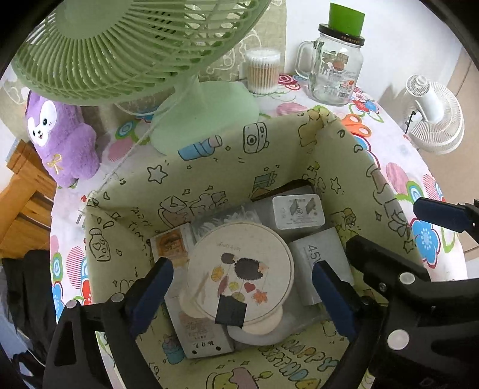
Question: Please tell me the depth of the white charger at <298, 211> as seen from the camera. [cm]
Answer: Depth: 13.2 cm.

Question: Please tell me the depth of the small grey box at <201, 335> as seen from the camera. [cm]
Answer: Depth: 12.3 cm.

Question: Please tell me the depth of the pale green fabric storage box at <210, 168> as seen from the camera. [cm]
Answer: Depth: 11.7 cm.

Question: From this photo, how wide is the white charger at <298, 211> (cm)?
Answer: roughly 2.6 cm

